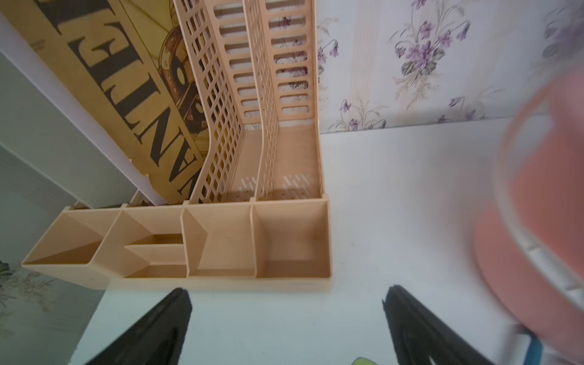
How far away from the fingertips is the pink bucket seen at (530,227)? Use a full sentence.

Measured at the fingertips, my distance to the pink bucket is 20.3 cm.

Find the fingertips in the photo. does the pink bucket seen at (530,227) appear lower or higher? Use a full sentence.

In the photo, the pink bucket seen at (530,227) appears higher than the fingertips.

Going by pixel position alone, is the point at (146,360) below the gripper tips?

Yes.

